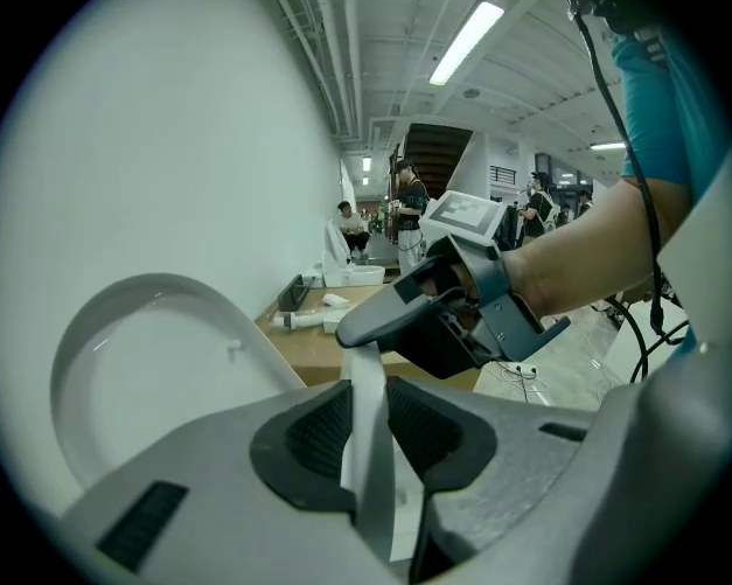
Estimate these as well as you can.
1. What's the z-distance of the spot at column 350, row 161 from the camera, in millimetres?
3874 millimetres
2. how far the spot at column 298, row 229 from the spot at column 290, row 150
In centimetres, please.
57.9 centimetres
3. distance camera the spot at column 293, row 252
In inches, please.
43.9 inches
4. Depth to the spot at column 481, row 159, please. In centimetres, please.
258.3 centimetres
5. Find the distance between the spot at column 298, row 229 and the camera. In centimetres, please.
119.9 centimetres
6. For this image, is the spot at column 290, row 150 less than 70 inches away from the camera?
yes
